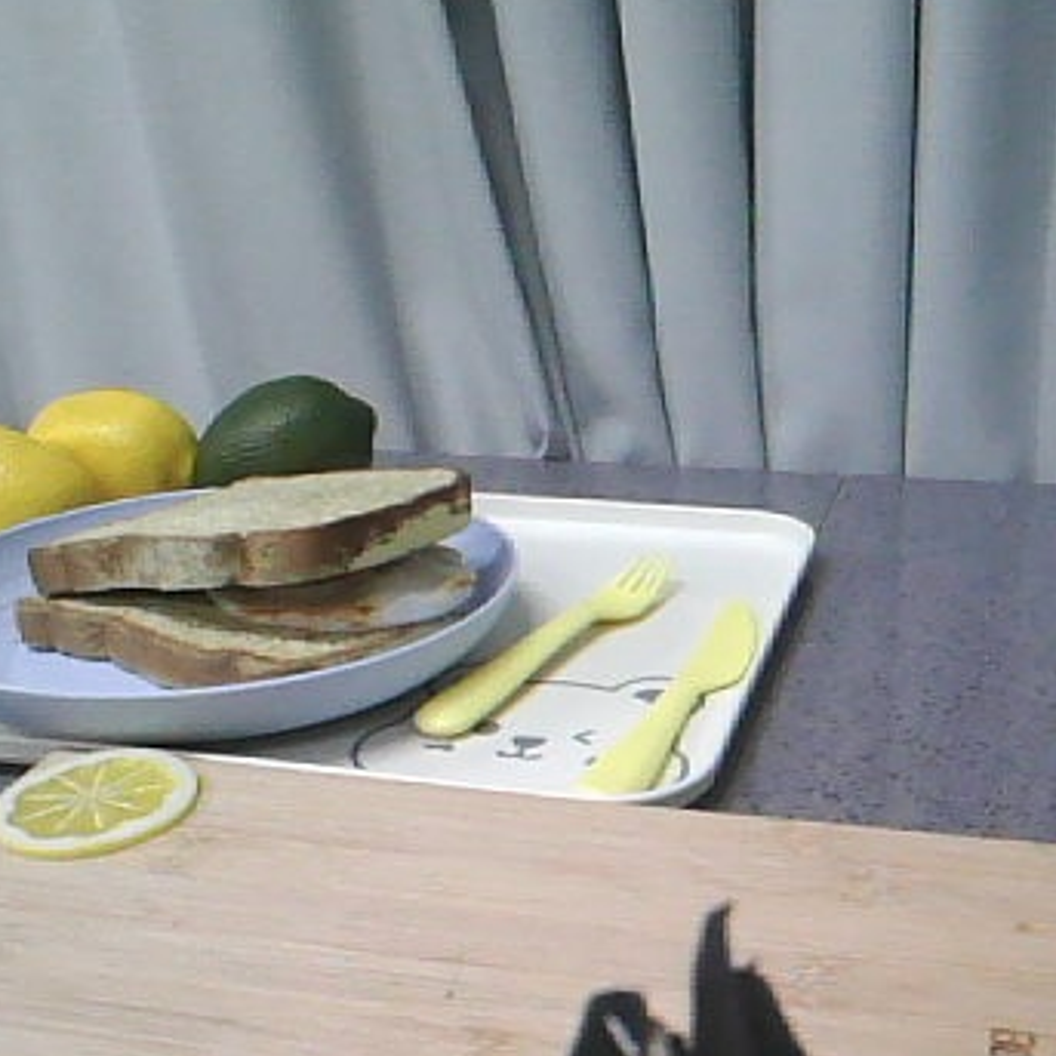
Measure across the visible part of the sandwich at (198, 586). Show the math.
Real size ≈ 16.2 cm
Opposite edges: (15, 612), (454, 550)
Size in pixels = √((454 - 15)² + (612 - 550)²) = 443 px
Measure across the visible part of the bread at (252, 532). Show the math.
Real size ≈ 16.4 cm
Opposite edges: (30, 550), (469, 516)
Size in pixels = √((469 - 30)² + (550 - 516)²) = 440 px
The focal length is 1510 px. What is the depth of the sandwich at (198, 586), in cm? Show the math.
Distance from the camera = focal length × real size / size in pixels = 1510 × 16.2 / 443 = 55.2 cm
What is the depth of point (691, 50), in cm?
70.0
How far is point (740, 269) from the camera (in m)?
0.74
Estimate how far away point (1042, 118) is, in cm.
68.6
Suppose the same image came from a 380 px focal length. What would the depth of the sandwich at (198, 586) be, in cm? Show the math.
Distance from the camera = focal length × real size / size in pixels = 380 × 16.2 / 443 = 13.9 cm
